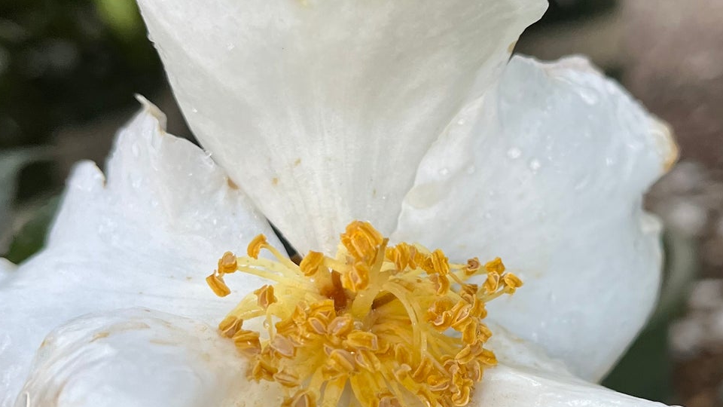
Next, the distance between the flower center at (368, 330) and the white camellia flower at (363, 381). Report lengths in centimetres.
0.5
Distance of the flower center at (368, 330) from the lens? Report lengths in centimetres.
14.6
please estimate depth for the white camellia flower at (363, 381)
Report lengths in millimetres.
145
